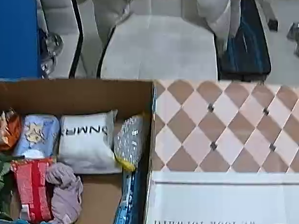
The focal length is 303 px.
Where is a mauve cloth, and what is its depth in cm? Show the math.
Position in the image: (67, 193)
Edge pixels: (51, 196), (81, 194)
Size in pixels = √((81 − 51)² + (196 − 194)²) = 30 px
True size ≈ 4.8 cm
Depth = focal length × true size / size in pixels = 303 × 4.8 / 30 = 48.5 cm
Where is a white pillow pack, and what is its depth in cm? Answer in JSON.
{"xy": [86, 139], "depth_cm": 49.4}
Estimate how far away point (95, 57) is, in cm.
137.4
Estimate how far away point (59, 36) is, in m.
1.15
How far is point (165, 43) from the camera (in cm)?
109.7
